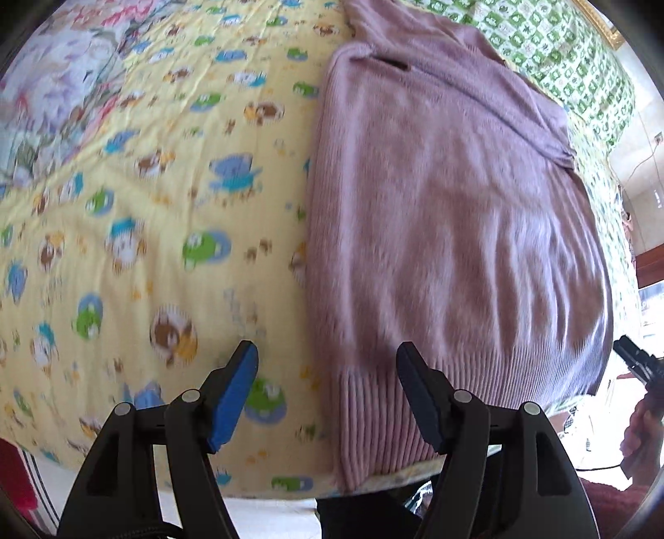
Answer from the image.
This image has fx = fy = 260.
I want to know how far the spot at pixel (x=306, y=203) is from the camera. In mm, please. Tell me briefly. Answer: Along the camera's viewing axis, the spot at pixel (x=306, y=203) is 166 millimeters out.
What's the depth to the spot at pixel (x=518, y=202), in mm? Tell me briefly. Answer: The spot at pixel (x=518, y=202) appears at a camera distance of 215 millimeters.
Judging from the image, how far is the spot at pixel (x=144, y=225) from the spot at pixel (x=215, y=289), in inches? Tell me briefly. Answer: The spot at pixel (x=144, y=225) and the spot at pixel (x=215, y=289) are 3 inches apart.
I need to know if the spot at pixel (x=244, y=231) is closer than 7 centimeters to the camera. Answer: No
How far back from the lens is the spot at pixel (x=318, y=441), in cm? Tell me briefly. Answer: The spot at pixel (x=318, y=441) lies at roughly 13 centimeters from the camera.
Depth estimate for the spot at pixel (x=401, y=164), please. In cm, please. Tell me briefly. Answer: From the viewpoint of this photo, the spot at pixel (x=401, y=164) is 19 centimeters away.
